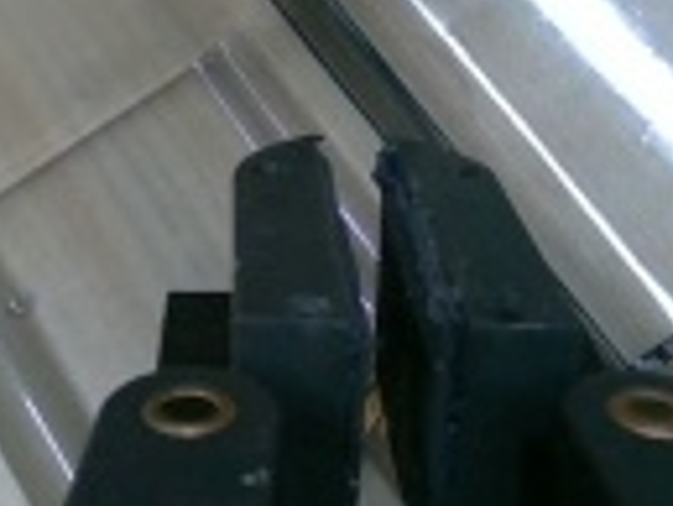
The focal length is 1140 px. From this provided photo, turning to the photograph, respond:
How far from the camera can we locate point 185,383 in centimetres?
7.0

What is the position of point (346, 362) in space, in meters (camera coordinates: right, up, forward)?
(0.001, -0.007, 0.075)

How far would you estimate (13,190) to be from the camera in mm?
134

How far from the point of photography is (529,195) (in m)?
0.130

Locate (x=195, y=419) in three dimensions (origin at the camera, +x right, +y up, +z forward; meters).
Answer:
(-0.008, -0.010, 0.068)

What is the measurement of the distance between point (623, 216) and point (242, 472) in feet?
0.250

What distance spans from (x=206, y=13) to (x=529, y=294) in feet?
0.221

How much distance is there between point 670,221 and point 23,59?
72mm

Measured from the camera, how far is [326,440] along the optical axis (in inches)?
3.00

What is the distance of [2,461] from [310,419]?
6.3cm

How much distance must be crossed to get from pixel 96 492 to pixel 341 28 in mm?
70

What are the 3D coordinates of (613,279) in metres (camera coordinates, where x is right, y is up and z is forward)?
(0.030, -0.003, 0.126)

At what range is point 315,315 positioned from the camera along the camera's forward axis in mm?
74

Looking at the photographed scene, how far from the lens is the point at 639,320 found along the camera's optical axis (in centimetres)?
12.5

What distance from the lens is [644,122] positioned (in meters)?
0.131

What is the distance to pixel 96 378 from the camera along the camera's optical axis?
0.418 feet

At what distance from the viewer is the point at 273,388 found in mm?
75
